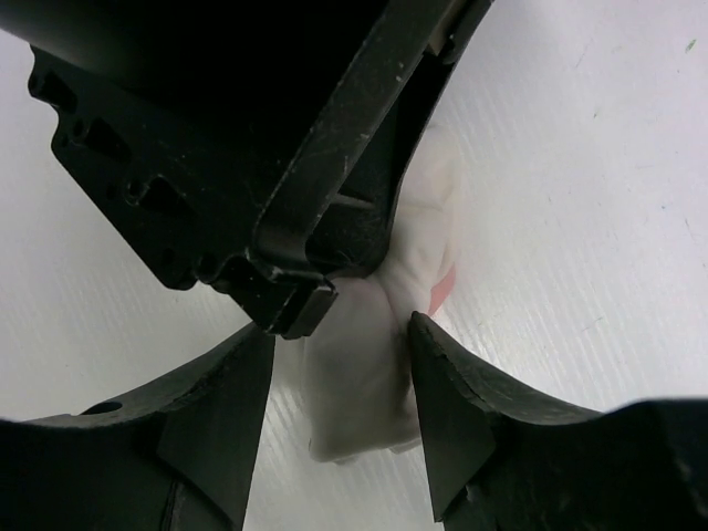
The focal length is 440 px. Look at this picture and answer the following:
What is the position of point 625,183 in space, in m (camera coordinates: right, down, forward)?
(0.107, -0.034, 0.171)

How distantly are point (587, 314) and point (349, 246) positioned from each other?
11.1 cm

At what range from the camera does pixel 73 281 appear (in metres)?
0.176

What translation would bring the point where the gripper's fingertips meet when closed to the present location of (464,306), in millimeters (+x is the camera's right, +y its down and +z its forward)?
(49, -4, 27)

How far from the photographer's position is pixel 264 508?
0.599 ft

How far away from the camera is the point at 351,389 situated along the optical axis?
5.64 inches

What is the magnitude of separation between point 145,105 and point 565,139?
0.516 ft

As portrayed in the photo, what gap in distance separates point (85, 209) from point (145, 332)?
0.055m

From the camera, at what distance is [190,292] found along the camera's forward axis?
0.176 m

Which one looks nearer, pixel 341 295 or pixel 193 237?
pixel 193 237

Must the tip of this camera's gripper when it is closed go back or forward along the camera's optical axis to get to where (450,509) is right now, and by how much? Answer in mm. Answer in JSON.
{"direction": "back", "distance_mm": 65}

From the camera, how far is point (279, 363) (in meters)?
0.177

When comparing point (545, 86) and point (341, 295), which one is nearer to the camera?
point (341, 295)

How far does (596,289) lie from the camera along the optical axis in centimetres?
17.5

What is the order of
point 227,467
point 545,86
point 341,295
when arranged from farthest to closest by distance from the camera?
point 545,86
point 341,295
point 227,467

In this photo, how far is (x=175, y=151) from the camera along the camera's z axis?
64 millimetres

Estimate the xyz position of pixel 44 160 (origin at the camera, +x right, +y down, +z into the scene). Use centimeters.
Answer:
(-12.5, -4.3, 17.3)

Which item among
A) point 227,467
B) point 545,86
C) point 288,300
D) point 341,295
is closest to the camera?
point 288,300

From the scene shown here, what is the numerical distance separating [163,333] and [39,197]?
74 mm

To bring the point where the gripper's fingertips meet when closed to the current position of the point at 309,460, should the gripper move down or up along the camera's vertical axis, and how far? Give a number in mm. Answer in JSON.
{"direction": "down", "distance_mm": 61}

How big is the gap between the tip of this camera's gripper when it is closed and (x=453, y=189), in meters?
0.067

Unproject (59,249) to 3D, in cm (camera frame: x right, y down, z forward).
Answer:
(-12.0, -0.8, 17.5)

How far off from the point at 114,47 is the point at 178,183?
0.065 ft

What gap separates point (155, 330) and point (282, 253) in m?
0.140

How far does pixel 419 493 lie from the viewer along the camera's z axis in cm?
18.2

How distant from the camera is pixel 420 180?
161mm

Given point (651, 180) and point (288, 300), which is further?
point (651, 180)
